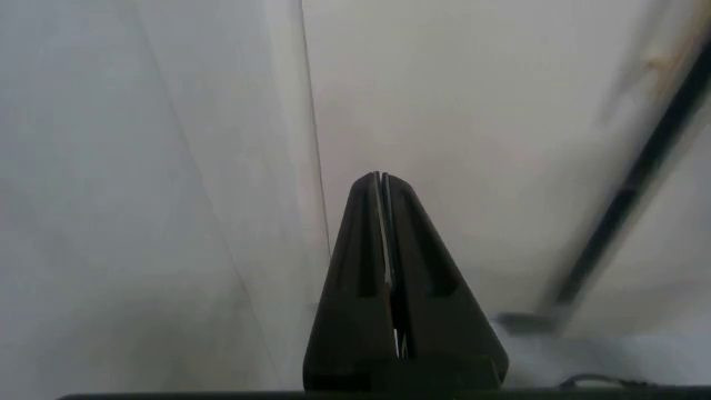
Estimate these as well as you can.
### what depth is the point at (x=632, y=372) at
Roughly 73 centimeters from the viewpoint.

